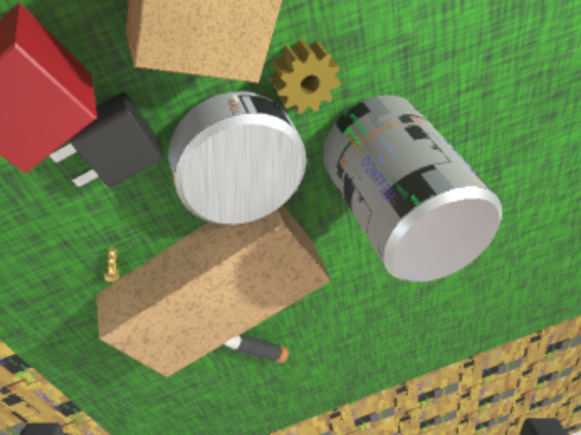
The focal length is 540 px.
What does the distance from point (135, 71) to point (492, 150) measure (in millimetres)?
287

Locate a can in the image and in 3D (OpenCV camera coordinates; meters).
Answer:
(235, 158), at (-0.033, -0.035, 0.326)

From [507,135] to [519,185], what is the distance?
0.217 feet

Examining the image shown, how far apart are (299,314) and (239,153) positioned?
0.768 ft

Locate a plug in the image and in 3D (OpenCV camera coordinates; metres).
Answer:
[113,143], at (-0.102, -0.042, 0.305)

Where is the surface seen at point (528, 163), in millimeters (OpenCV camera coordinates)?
(198, -44, 469)

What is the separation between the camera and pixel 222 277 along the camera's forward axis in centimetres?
37.8

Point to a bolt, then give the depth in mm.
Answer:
(111,266), 387 mm

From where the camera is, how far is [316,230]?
1.453ft

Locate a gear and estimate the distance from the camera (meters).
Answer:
(299,68), 0.317 meters

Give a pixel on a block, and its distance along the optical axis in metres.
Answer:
[19, 91], 0.243 metres

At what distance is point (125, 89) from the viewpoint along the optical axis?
0.312 metres

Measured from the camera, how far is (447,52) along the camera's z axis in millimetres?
368

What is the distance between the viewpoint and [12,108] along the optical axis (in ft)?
0.811

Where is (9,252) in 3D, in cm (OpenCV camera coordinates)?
(-19.5, 2.4, 36.0)

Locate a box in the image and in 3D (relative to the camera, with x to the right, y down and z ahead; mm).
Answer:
(202, 4), at (-41, -98, 250)

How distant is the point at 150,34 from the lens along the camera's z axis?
0.251 meters

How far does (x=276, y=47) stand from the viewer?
0.326 metres

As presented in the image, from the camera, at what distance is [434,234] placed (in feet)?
1.018
